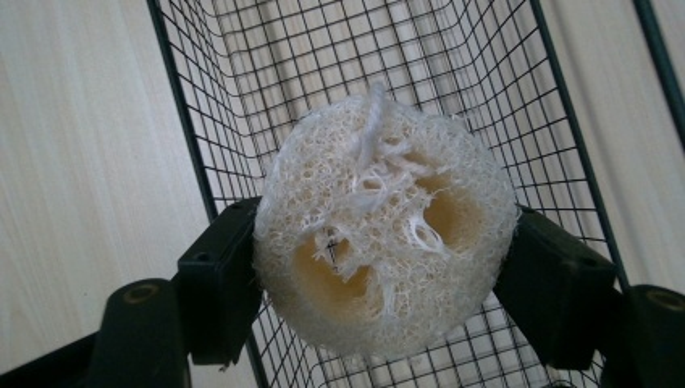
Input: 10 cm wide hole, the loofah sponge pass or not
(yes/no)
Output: yes
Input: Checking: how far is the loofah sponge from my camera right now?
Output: It's about 6.6 cm away.
